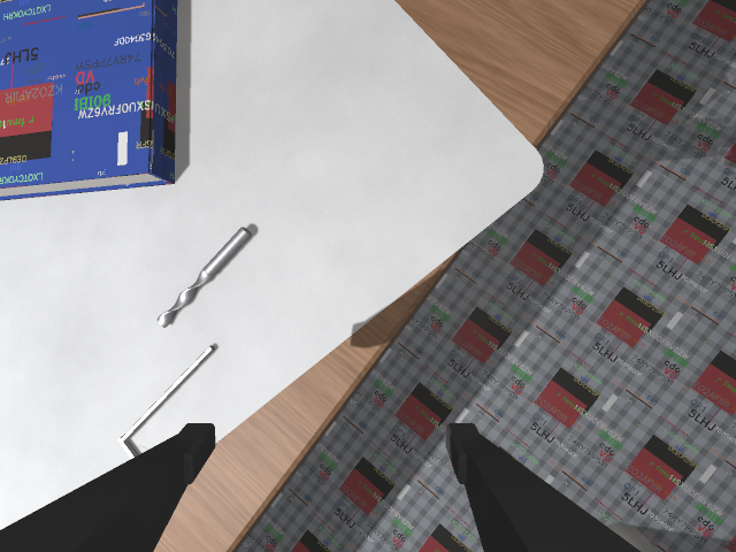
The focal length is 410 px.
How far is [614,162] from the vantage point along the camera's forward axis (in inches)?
31.16

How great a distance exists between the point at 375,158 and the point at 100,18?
151mm

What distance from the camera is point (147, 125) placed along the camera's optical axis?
188mm

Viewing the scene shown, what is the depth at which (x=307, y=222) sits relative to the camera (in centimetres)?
18.7

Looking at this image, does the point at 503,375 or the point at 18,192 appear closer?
the point at 18,192

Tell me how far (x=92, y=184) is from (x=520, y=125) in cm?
20.6

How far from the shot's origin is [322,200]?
7.35 inches

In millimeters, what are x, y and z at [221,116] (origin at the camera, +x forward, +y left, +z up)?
(200, 72, 78)

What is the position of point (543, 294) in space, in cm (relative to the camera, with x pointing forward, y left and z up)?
(79.5, -34.1, -3.7)

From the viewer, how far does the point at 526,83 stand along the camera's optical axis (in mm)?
174

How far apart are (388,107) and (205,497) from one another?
0.20 meters

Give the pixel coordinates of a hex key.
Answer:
[161,401]

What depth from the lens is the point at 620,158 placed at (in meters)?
0.79

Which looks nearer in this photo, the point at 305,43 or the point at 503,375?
the point at 305,43

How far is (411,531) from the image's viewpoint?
0.80 meters

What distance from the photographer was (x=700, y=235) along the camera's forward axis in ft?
2.47

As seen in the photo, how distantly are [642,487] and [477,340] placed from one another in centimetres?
38.0

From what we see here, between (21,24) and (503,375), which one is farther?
(503,375)
